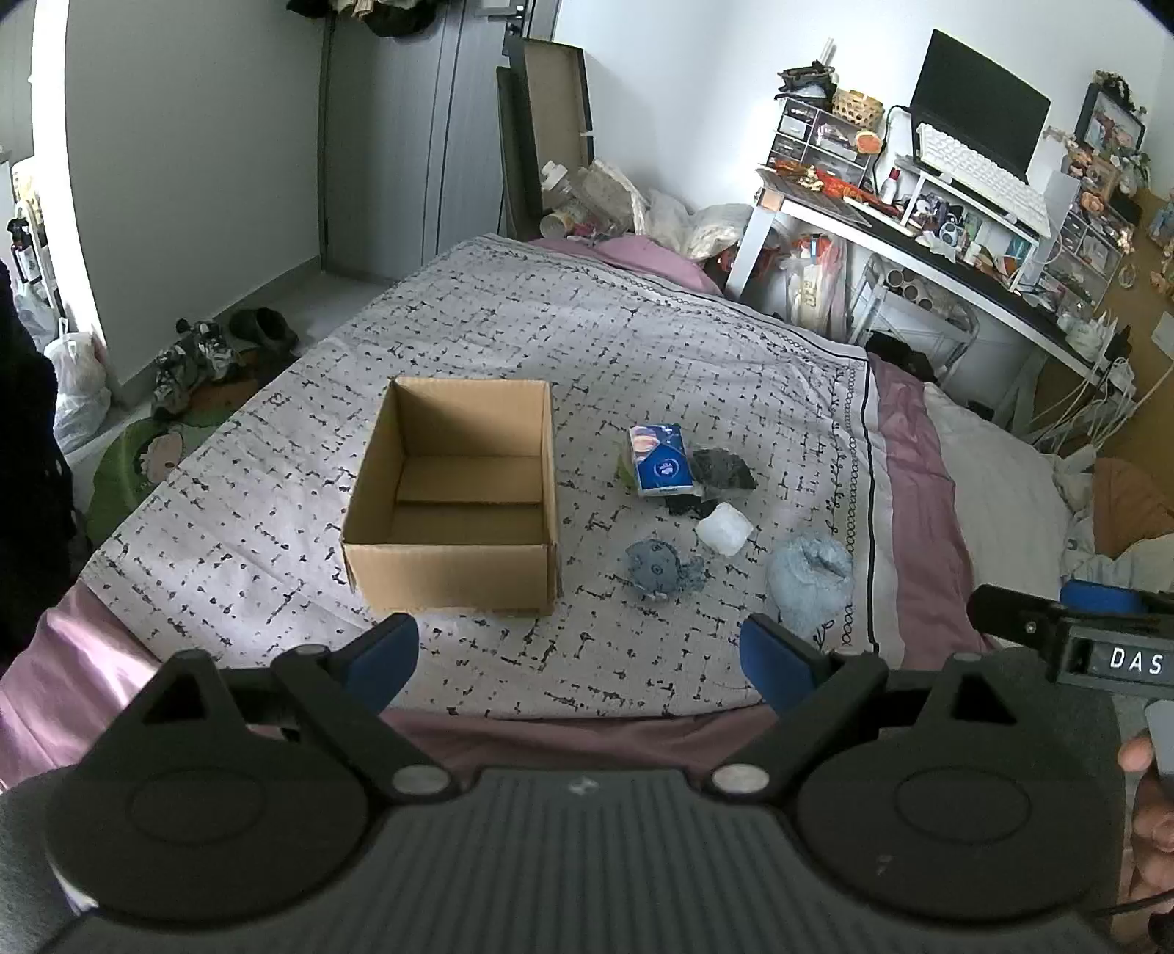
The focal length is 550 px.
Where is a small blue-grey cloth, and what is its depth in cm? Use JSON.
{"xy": [658, 571], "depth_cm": 45.0}
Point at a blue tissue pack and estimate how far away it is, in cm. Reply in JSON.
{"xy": [658, 445], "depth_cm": 51.6}
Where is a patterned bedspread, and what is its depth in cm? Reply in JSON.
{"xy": [226, 564], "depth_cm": 40.9}
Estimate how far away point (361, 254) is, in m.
1.64
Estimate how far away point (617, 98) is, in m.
1.11
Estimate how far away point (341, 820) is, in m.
0.05
